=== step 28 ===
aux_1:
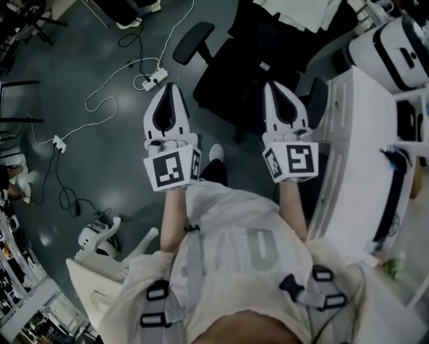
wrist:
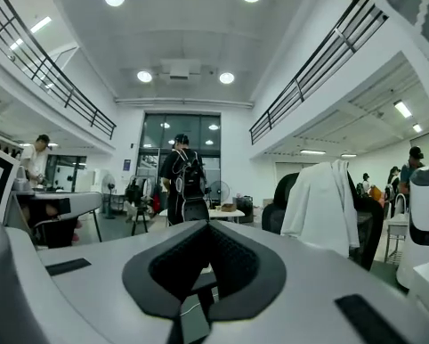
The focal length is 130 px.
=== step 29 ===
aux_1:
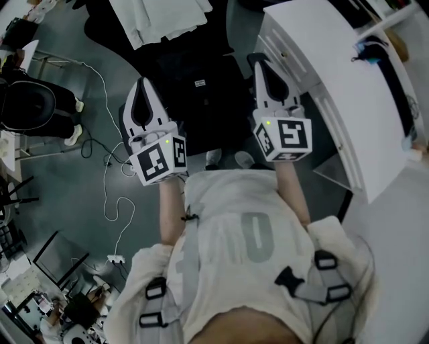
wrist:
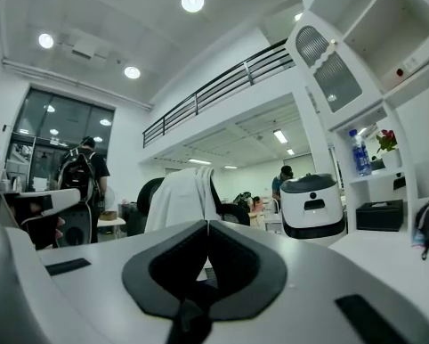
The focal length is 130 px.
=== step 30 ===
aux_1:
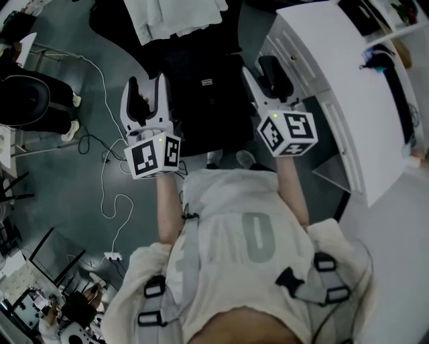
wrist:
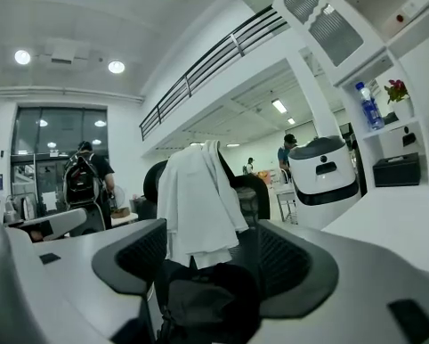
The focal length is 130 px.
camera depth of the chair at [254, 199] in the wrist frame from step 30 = 45 centimetres
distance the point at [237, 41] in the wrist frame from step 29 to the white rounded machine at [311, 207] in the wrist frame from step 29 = 422 centimetres
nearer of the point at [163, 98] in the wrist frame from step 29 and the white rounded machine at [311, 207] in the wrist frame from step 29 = the white rounded machine at [311, 207] in the wrist frame from step 29
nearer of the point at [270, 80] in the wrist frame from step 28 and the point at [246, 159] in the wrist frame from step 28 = the point at [270, 80] in the wrist frame from step 28
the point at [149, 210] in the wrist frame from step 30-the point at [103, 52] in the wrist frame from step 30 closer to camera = the point at [149, 210] in the wrist frame from step 30
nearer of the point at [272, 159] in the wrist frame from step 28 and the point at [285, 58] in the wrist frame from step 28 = the point at [285, 58] in the wrist frame from step 28
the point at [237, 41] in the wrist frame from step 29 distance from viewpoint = 267 centimetres
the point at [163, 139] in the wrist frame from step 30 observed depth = 377 centimetres
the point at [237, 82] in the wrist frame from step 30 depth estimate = 204 centimetres
